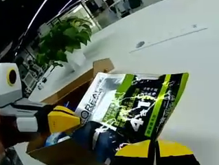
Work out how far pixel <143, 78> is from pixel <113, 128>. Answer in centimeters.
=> approximately 7.0 cm
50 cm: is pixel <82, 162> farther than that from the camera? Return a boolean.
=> false
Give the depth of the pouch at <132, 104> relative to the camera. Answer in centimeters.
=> approximately 16.1 cm
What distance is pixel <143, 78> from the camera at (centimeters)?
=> approximately 17.1 cm
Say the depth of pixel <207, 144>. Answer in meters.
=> approximately 0.160 m
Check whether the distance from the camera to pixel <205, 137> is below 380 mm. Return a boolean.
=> true
